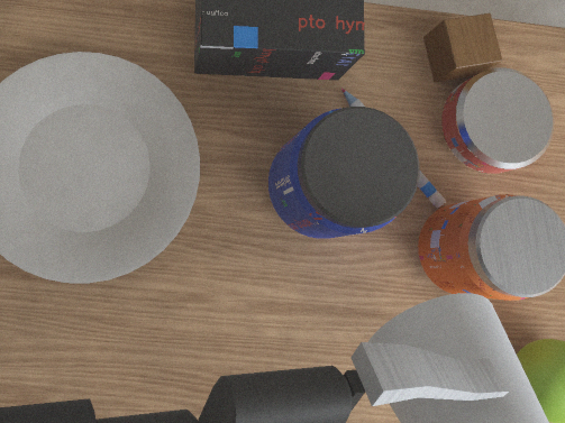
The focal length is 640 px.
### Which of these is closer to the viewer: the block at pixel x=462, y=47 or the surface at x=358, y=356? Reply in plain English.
The surface at x=358, y=356 is nearer the lens.

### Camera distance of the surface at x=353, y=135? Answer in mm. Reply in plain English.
Depth: 431 millimeters.

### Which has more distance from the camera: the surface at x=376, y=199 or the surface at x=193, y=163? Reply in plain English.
That's the surface at x=193, y=163.

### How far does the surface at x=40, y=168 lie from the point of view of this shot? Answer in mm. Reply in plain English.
Somewhere near 487 millimeters.

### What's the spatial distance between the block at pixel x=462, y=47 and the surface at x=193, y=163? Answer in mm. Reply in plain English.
236 millimeters

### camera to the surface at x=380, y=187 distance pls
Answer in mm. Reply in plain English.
432 millimeters.

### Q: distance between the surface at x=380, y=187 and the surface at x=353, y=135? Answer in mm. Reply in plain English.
It comes to 39 millimeters.

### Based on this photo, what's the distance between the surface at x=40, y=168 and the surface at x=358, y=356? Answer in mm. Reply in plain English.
Around 306 millimeters.

